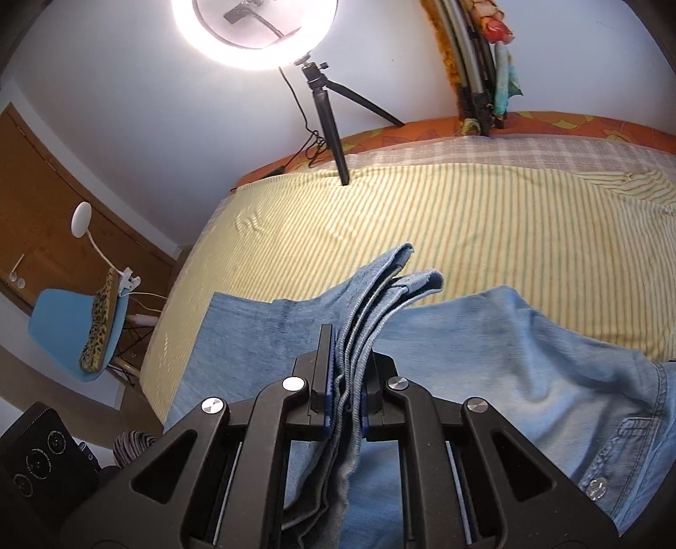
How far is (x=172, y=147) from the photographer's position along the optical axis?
26.38 inches

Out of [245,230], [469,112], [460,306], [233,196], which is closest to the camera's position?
[460,306]

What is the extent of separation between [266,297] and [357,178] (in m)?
0.231

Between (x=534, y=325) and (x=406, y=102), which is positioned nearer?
(x=534, y=325)

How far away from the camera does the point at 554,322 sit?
157mm

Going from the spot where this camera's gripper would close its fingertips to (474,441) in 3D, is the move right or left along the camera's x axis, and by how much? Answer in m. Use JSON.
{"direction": "right", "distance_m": 0.035}

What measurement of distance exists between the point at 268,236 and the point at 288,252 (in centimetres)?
7.9

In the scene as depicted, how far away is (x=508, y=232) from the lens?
219 millimetres

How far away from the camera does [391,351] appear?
22.3 cm

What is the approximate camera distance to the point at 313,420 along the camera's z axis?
0.067 m

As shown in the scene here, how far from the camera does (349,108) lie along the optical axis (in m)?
0.433

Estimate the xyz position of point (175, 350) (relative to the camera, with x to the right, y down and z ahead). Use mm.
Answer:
(-332, 157, 431)

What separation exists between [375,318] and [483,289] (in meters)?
0.158

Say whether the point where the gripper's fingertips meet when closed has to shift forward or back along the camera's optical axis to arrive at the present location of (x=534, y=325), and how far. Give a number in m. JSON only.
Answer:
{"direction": "forward", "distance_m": 0.028}

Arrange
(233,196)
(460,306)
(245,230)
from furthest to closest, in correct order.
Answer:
(233,196) → (245,230) → (460,306)

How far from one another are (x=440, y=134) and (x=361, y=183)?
16.0cm

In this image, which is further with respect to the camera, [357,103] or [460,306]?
[357,103]

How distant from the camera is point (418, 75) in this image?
12.75 inches

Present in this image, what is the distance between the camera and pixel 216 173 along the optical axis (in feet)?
2.491

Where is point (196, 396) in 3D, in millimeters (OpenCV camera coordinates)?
(-218, 189, 318)

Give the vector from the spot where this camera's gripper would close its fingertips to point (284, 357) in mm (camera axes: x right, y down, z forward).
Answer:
(-65, 62, 157)

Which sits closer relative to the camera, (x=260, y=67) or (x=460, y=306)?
(x=460, y=306)

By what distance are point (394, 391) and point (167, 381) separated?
512 mm

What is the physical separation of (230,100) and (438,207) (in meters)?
0.523

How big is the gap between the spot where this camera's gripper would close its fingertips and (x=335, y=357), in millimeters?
33

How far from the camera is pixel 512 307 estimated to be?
176mm

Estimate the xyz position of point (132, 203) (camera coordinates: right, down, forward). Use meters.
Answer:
(-1.384, -0.466, 1.276)
